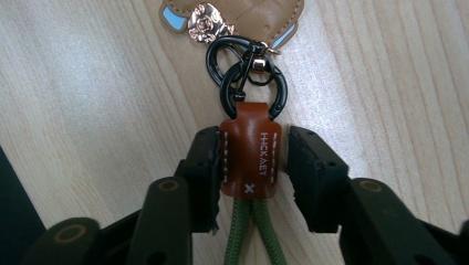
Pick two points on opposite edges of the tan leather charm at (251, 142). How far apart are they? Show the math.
Real span: about 3.4 cm
Endpoints: (251, 103), (251, 198)
Span in the image = 198 - 103 = 95 px
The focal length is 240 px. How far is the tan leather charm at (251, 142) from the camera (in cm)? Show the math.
Depth = focal length * real span / span in the image = 240 * 3.4 / 95 = 8.6 cm
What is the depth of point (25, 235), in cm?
11.9
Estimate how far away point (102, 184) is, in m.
0.114
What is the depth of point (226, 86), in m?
0.089
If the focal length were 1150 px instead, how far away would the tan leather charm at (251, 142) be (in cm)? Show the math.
Depth = focal length * real span / span in the image = 1150 * 3.4 / 95 = 41.2 cm
